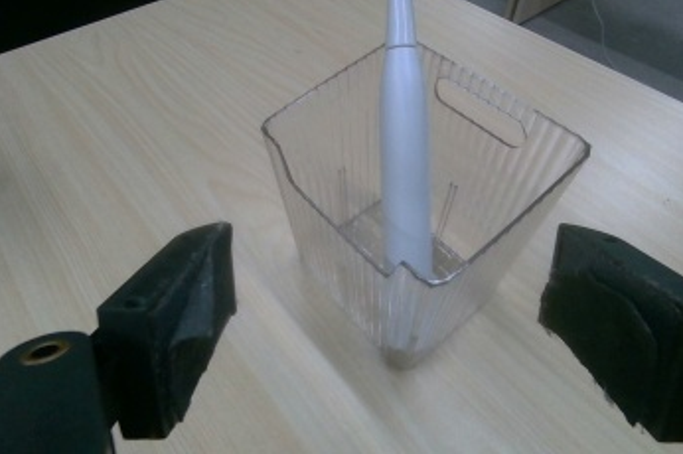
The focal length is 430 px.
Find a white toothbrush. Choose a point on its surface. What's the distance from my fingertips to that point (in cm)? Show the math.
Where the fingertips would meet: at (384, 242), depth ≈ 11.2 cm
White toothbrush: at (405, 158), depth ≈ 20.0 cm
Ahead = object depth − fingertip depth = 20.0 − 11.2 = 8.8 cm
Right of the fingertips ≈ 1.7 cm
Down from the fingertips ≈ -3.4 cm
Total distance = √(ahead² + right² + down²) = √(8.8² + 1.7² + (-3.4)²) = 9.6 cm
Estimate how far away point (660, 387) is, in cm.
6.9
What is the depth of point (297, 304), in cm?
25.0
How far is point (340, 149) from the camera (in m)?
0.233
